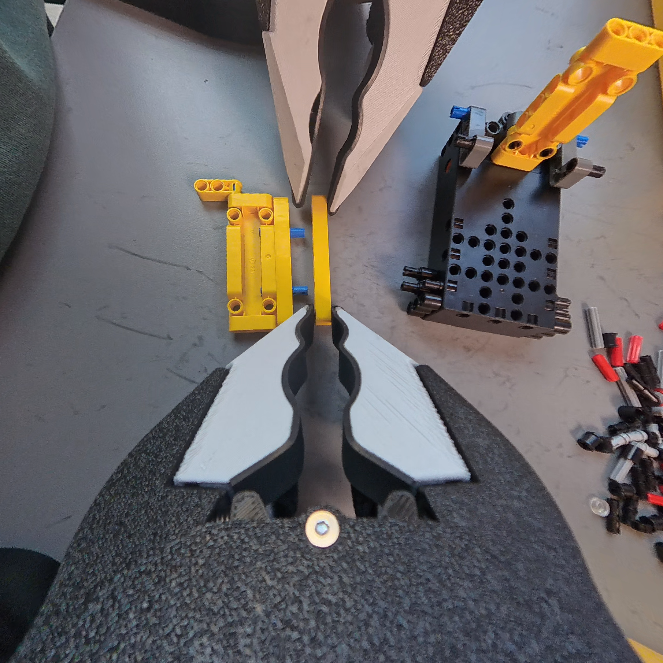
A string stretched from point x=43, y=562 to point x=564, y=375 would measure twenty-six centimetres.
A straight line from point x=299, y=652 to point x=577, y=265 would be twenty-two centimetres long.
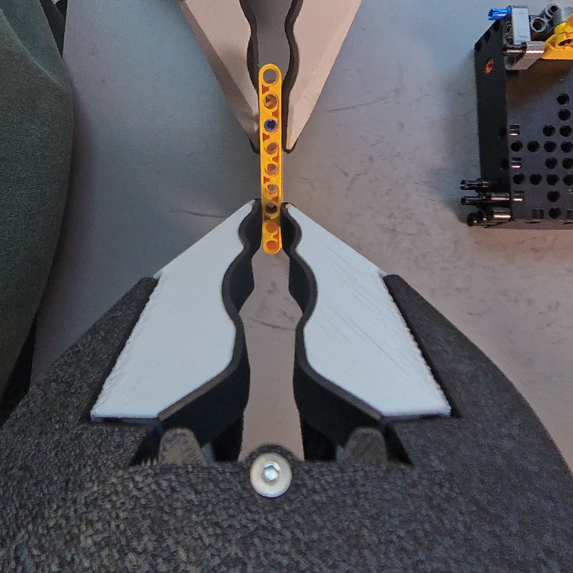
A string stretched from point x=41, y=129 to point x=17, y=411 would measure fifteen centimetres.
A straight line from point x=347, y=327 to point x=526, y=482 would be four centimetres long.
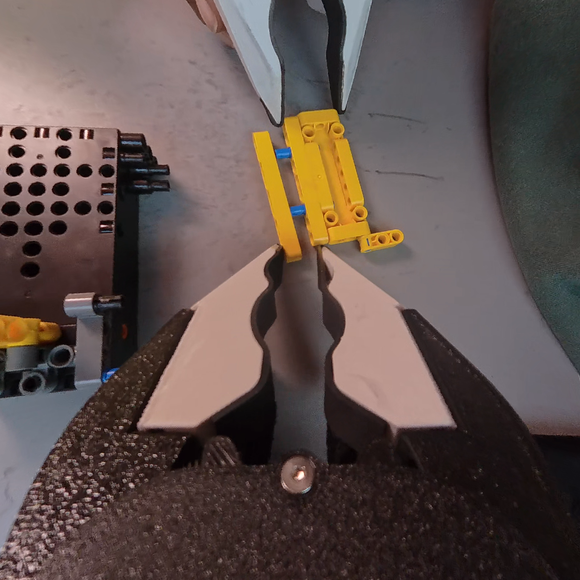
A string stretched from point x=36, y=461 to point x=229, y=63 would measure twenty-one centimetres.
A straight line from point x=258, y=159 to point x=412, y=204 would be nine centimetres long.
